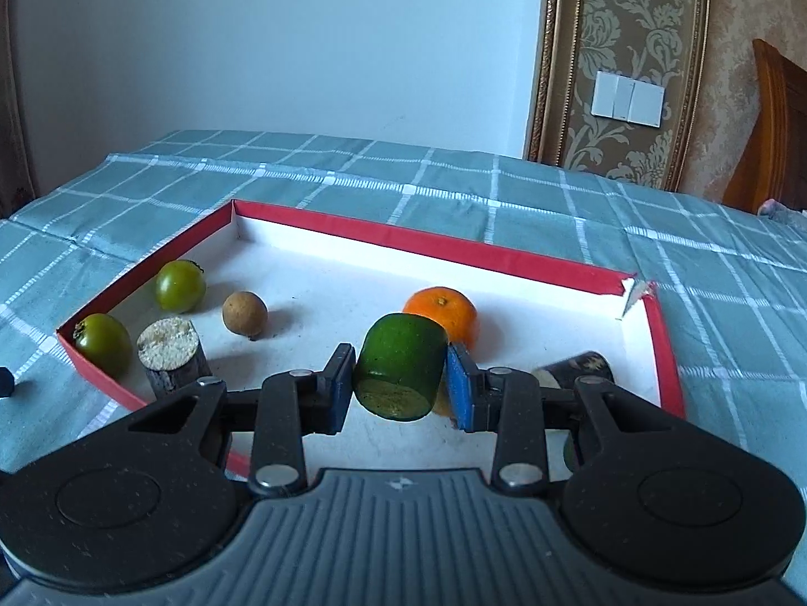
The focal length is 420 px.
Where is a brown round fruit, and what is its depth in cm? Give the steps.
Location: (244, 313)
Endpoints: (237, 335), (252, 292)
Size in the image = sqrt((252 - 237)^2 + (335 - 292)^2) = 46 px
Physical size: about 2.6 cm
Distance from the camera = focal length * physical size / size in the image = 420 * 2.6 / 46 = 23.7 cm
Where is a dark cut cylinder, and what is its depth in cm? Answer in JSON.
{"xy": [581, 365], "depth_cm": 18.0}
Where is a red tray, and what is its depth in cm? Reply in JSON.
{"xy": [668, 361], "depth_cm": 18.3}
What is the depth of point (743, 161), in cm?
77.0
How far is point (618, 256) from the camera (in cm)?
34.0
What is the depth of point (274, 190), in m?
0.419
